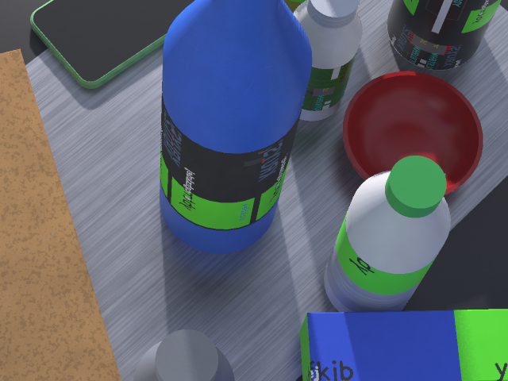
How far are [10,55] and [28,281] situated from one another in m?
0.144

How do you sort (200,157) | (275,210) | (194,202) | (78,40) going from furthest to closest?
(78,40) → (275,210) → (194,202) → (200,157)

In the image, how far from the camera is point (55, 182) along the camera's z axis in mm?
704

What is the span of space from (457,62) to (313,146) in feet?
0.381

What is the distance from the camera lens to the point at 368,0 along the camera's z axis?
2.811 feet

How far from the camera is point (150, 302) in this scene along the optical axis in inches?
29.78

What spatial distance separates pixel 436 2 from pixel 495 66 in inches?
3.98

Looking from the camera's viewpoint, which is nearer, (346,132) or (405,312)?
(405,312)

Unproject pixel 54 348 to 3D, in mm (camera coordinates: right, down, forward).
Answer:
(-109, 86, 666)

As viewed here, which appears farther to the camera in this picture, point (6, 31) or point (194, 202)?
point (6, 31)

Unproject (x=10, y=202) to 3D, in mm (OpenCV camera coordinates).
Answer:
(-139, 7, 697)

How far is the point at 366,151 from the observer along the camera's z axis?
31.64 inches

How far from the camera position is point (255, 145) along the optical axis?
0.631 metres

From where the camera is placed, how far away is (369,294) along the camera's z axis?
0.713 metres

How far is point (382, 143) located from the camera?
808 mm

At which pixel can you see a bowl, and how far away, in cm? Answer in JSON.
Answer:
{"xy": [413, 126], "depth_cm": 81.5}

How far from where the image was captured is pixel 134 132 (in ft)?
2.629

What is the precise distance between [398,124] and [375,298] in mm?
148
